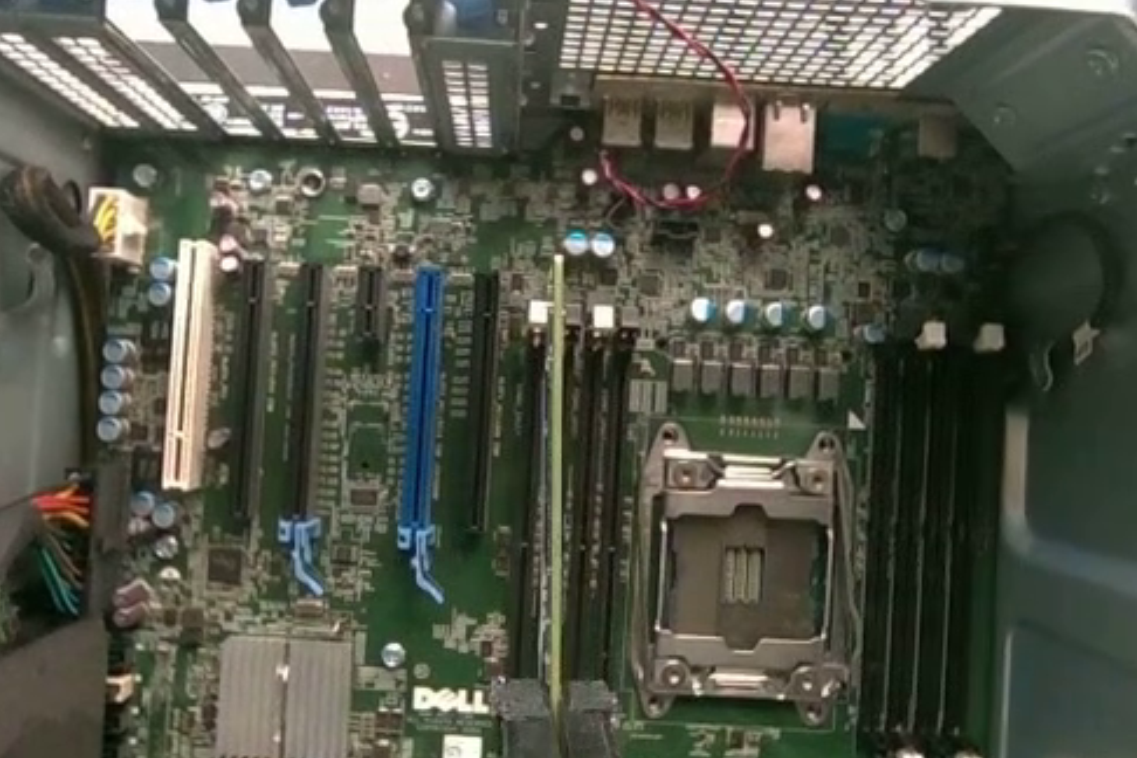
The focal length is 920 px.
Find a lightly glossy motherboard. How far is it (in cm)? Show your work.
Pixel: (747, 473)
Endpoints: (133, 497), (994, 476)
Apparent size = √((994 - 133)² + (497 - 476)²) = 861 px
Physical size ≈ 30.7 cm
Distance = focal length · physical size / apparent size = 920 · 30.7 / 861 = 32.8 cm
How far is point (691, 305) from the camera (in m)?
0.328
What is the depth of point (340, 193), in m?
0.334
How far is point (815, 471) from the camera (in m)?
0.324
